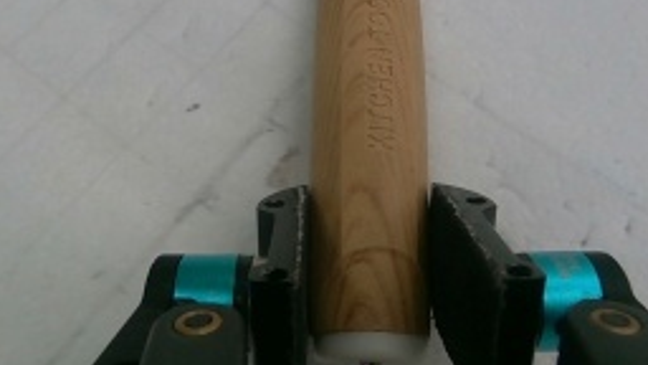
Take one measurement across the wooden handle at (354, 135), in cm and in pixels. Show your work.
Real span ≈ 1.9 cm
Endpoints: (315, 135), (423, 135)
Apparent span = 423 - 315 = 108 px
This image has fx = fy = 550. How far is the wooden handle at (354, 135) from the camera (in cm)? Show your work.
Depth = focal length * real span / apparent span = 550 * 1.9 / 108 = 9.7 cm
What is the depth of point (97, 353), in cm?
10.4
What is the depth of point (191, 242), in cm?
11.1
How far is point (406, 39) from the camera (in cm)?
9.9
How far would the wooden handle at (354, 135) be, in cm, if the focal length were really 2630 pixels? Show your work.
Depth = focal length * real span / apparent span = 2630 * 1.9 / 108 = 46.3 cm
